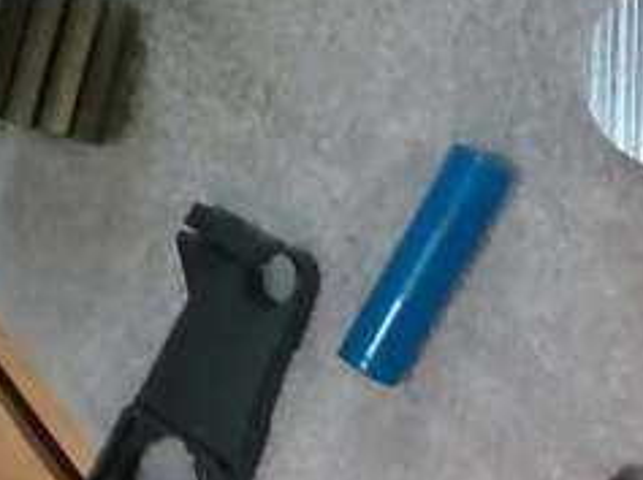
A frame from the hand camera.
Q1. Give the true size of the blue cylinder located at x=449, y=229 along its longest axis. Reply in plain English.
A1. 65 millimetres end to end.

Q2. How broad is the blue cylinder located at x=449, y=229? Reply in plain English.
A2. About 18 millimetres, judging by the image.

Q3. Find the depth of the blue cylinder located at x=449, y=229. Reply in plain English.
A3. Close to 427 millimetres.

